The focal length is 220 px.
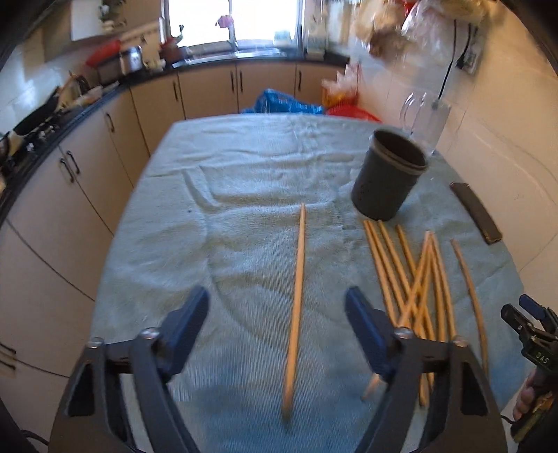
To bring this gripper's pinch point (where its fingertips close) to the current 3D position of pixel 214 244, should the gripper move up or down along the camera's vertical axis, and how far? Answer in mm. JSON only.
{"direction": "up", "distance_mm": 21}

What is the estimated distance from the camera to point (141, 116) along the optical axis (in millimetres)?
1098

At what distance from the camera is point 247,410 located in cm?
13.3

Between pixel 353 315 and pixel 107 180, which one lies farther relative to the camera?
pixel 107 180

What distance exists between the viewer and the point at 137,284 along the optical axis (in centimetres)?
19.5

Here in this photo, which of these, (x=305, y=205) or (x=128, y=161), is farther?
(x=128, y=161)

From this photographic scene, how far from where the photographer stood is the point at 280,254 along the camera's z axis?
0.23 metres

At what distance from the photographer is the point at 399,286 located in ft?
0.69

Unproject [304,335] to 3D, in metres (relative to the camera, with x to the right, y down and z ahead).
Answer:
(0.025, 0.094, 0.180)

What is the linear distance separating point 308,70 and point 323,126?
98.2 cm

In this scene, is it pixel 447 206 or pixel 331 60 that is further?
pixel 331 60

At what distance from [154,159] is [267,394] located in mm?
408

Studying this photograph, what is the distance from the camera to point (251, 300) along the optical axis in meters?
0.20

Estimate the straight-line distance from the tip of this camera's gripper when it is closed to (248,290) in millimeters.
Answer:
82

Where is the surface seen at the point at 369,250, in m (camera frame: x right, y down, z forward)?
(0.110, 0.022, 0.240)

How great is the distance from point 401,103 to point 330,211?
81.3cm

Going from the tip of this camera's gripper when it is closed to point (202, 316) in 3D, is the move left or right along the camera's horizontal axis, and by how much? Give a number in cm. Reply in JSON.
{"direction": "left", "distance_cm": 3.7}

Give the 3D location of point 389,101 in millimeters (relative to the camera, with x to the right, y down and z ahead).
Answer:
(520, -610, 760)

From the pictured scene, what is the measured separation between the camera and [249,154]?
351mm

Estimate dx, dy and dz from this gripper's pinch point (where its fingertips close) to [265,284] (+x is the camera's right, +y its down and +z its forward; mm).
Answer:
(-11, 17, 79)

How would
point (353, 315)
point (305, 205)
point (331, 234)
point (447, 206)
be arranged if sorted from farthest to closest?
point (447, 206)
point (305, 205)
point (331, 234)
point (353, 315)

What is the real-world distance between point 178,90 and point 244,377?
1.47 metres

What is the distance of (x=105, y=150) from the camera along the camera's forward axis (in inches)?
31.52

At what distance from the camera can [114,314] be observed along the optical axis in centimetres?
16.9

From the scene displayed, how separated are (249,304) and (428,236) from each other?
0.834 ft

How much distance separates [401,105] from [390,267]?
84.9 centimetres

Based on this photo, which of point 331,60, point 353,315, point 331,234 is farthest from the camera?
point 331,60
